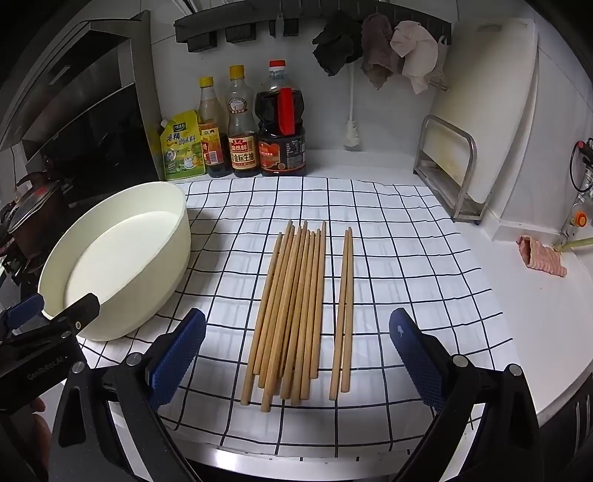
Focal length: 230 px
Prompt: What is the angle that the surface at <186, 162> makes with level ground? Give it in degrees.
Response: 69

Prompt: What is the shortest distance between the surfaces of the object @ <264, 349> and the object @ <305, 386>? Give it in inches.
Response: 1.1

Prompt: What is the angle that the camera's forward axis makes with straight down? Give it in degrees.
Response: 49

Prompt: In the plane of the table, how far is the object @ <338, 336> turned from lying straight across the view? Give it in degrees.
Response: 79

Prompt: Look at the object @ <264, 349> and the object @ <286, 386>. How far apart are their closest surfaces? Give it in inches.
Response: 0.6

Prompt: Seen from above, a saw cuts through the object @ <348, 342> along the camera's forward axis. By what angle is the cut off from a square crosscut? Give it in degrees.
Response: 81

